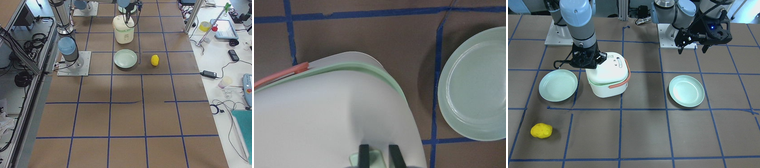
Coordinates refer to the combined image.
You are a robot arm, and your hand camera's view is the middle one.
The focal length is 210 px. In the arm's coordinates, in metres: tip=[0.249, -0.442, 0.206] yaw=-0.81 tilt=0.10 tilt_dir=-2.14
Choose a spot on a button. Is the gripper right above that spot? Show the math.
Button: pixel (376, 167)
Going straight down, the gripper lands at: (376, 144)
Error right in the image ≈ -0.005 m
Error up in the image ≈ 0.015 m, after correcting for the viewing angle (in raw pixels, the point is below the landing spot)
Image right, in the arm's axes = (cos(yaw), sin(yaw)) = (cos(-0.81), sin(-0.81)) = (0.689, -0.724)
Image up, in the arm's axes = (-sin(yaw), cos(yaw)) = (0.724, 0.689)
Move = error right * image right + error up * image up = -0.005 * (0.689, -0.724) + 0.015 * (0.724, 0.689) = (0.007, 0.014) m
Target = tip + move = (0.249, -0.442) + (0.007, 0.014) = (0.256, -0.428) m
Length of the move = sqrt(0.007^2 + 0.014^2) = 0.016 m
Lined up (within 0.02 m)? 0.016 < 0.02, so yes
